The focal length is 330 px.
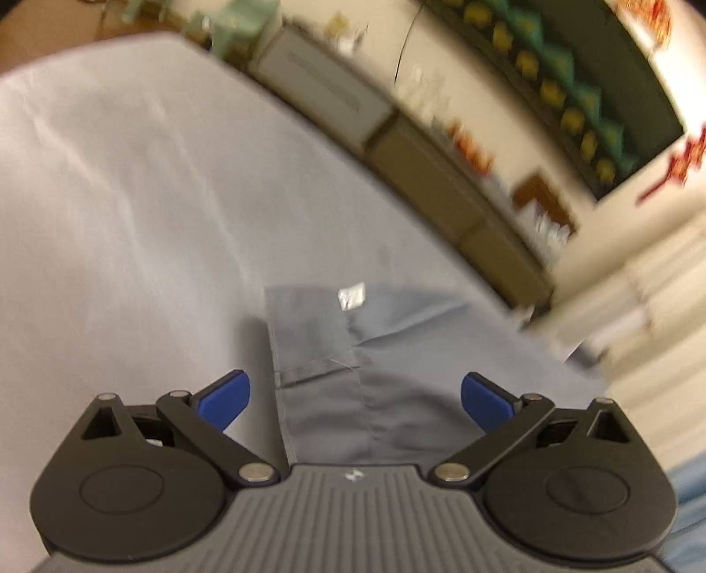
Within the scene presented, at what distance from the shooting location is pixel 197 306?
0.731ft

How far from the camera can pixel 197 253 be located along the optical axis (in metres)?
0.24

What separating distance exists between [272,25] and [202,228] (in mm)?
1576

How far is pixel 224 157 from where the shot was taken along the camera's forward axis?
0.32 metres

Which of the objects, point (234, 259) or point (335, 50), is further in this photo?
point (335, 50)

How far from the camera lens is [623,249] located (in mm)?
1522

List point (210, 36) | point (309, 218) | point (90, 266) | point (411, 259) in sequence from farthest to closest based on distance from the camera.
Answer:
point (210, 36) → point (411, 259) → point (309, 218) → point (90, 266)

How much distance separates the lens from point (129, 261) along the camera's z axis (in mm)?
199

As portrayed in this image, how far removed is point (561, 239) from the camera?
4.459 ft

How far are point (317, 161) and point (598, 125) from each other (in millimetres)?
1531

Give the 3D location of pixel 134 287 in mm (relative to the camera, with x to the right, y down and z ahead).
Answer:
(-155, -11, 194)

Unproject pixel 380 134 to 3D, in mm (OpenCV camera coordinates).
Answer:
(102, -701, 1237)

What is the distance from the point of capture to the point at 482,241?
4.534ft

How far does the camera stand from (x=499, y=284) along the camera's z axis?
1.49 metres

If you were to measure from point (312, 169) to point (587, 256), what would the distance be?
6.265 feet

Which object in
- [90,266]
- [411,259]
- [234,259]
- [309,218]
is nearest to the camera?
[90,266]

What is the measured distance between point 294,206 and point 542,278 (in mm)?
1430

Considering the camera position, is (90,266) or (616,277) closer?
(90,266)

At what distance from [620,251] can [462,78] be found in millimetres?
1381

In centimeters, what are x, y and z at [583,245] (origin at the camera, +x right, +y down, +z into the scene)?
(135.5, -34.5, 160.7)

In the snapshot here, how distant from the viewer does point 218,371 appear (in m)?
0.21

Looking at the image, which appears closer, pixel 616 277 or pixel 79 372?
pixel 79 372

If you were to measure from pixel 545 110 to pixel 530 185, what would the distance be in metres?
0.43
